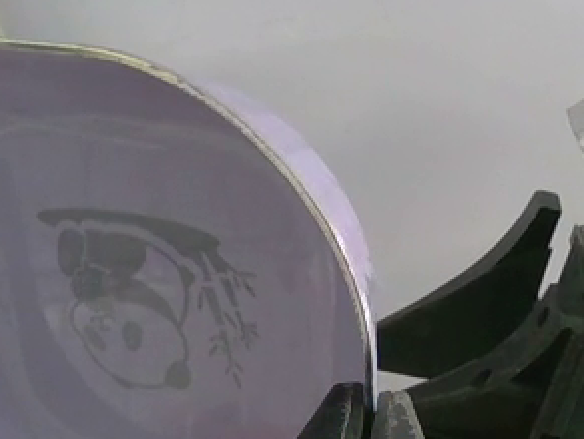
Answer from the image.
the camera and pixel <120, 236> more than 380 mm apart?
Options: Yes | No
No
How far is pixel <274, 338> from where the picture was taken?
Options: 352 mm | 169 mm | 81 mm | 733 mm
169 mm
Depth reading at pixel <44, 72>?
Options: 155 mm | 89 mm | 51 mm | 29 mm
155 mm
How far away does pixel <443, 142> sit from the point where this was shot?
Options: 507 mm | 324 mm | 208 mm | 133 mm
507 mm
I'd like the distance from the camera to pixel <116, 8>.
Options: 262 mm | 497 mm | 73 mm | 138 mm
497 mm
